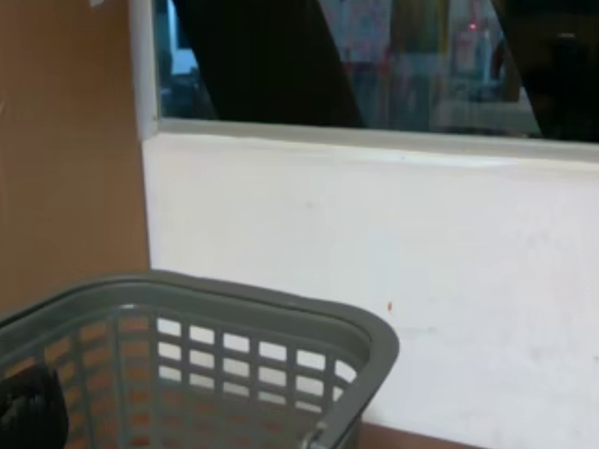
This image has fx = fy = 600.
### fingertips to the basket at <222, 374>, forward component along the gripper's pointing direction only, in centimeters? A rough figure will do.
32 centimeters.

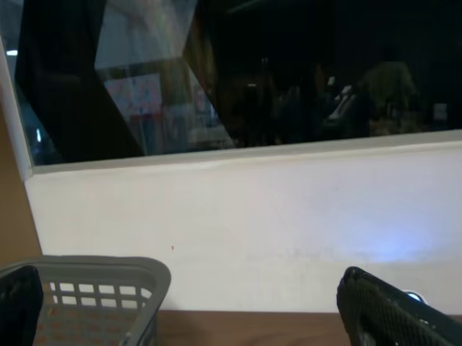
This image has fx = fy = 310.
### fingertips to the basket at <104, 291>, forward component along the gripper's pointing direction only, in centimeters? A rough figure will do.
28 centimeters.

